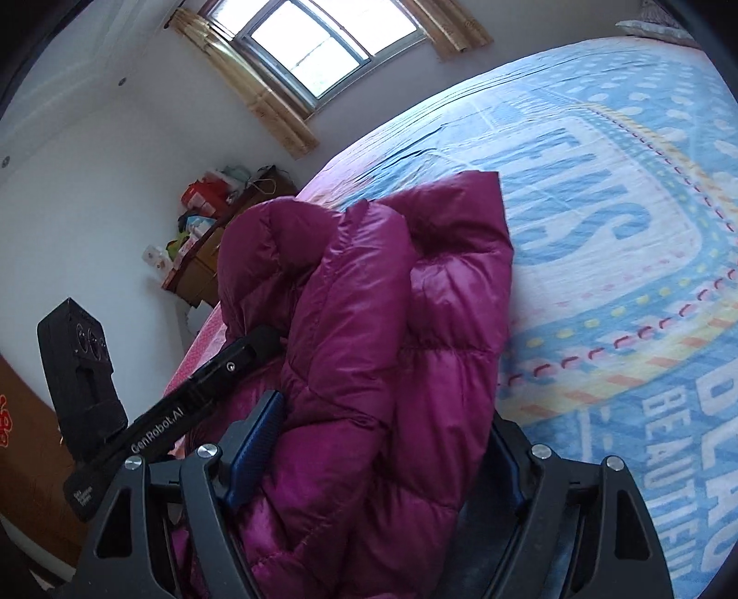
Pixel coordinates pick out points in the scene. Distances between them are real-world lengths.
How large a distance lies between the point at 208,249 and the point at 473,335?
1.640 meters

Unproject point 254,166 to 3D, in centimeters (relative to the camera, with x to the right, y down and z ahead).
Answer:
(-93.2, -117.3, 190.2)

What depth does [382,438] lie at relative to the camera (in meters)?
0.082

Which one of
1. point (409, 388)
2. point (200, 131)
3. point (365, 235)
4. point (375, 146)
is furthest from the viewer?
point (200, 131)

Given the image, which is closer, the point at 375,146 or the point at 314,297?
the point at 314,297

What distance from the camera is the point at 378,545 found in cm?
6.5

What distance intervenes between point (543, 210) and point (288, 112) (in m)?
1.914

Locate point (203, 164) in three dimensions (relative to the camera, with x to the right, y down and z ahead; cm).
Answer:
(-146.1, -130.1, 190.3)

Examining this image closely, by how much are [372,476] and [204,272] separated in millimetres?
1607

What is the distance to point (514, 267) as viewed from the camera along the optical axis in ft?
0.446

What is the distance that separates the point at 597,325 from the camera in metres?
0.089

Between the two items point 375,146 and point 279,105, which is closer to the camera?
point 375,146

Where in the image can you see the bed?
(623, 208)

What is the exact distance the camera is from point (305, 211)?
0.131 m

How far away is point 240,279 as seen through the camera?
13.6 cm

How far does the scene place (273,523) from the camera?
0.063 m

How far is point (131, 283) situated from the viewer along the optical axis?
137.0 centimetres

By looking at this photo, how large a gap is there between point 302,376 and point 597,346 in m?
0.113
